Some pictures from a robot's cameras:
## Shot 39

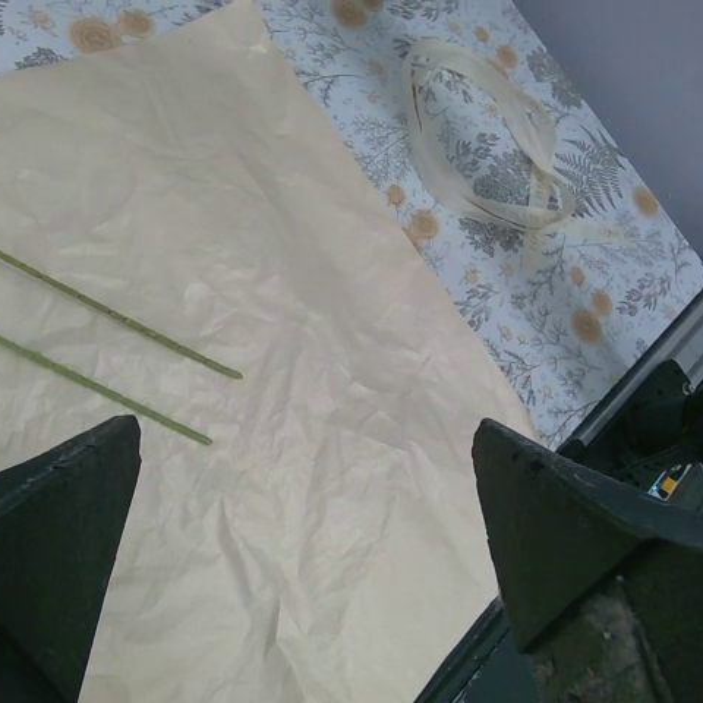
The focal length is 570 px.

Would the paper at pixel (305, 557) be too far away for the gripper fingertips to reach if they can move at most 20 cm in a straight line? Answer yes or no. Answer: yes
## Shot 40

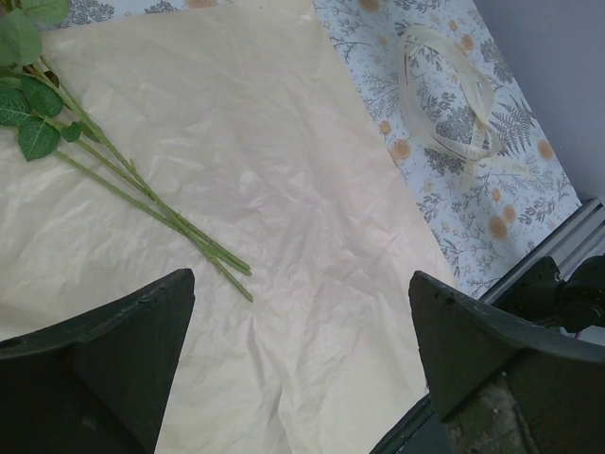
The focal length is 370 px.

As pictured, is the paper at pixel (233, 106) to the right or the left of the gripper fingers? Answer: left
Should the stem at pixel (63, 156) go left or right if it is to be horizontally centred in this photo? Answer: right
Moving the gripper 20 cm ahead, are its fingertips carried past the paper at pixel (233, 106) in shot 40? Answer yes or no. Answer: no
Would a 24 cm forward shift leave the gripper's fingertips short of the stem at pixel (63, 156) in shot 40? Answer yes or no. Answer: no
